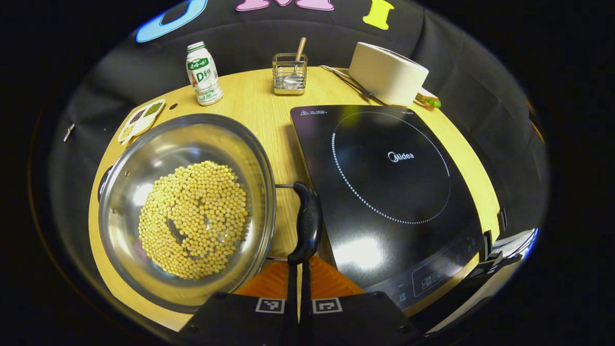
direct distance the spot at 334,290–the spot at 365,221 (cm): 9.6
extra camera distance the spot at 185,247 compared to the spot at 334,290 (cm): 7.8
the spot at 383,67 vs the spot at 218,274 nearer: spot at 218,274
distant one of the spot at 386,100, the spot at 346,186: spot at 386,100
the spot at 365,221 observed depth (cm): 15.8
